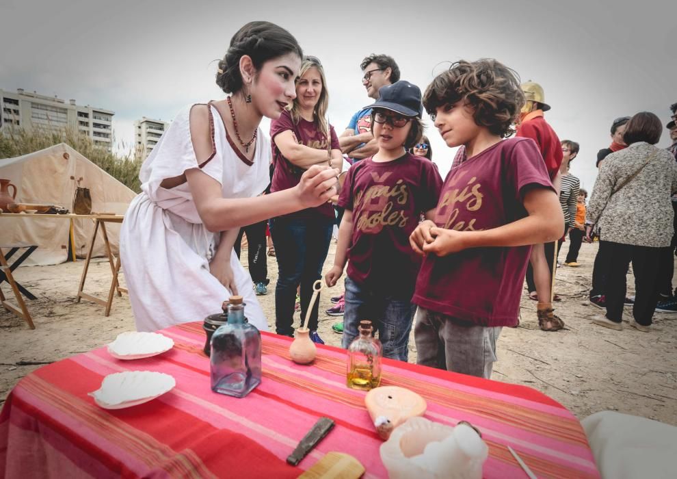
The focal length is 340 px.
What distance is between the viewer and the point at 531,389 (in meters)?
0.93

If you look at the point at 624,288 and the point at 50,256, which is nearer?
the point at 624,288

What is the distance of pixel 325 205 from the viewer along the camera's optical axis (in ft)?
8.73

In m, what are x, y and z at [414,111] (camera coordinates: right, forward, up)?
(0.42, 1.89, 0.71)

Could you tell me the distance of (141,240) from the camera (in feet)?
5.35

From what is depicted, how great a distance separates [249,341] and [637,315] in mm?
4687

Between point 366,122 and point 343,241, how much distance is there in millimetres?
1376

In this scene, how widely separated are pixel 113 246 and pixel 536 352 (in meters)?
8.18

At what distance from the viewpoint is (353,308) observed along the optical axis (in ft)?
6.79

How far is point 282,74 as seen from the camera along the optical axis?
1.59m

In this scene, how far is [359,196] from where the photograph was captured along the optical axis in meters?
2.13

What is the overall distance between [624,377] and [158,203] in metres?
3.56

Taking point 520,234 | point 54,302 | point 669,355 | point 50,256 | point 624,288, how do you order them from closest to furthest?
point 520,234, point 669,355, point 624,288, point 54,302, point 50,256

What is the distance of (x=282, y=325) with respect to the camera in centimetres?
273

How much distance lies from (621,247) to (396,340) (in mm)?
3089

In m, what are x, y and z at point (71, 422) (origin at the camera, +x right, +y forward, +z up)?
(-0.57, 0.72, -0.39)

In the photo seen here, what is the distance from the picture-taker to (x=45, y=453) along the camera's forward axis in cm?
77

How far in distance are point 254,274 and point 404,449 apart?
467 centimetres

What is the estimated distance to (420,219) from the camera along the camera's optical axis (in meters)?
2.18

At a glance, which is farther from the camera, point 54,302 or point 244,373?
point 54,302

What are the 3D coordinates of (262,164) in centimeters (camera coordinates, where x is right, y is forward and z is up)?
(-43, 192, 42)

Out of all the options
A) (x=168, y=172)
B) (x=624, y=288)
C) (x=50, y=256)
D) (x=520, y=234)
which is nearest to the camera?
(x=520, y=234)

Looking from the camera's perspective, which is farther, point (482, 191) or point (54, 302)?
point (54, 302)
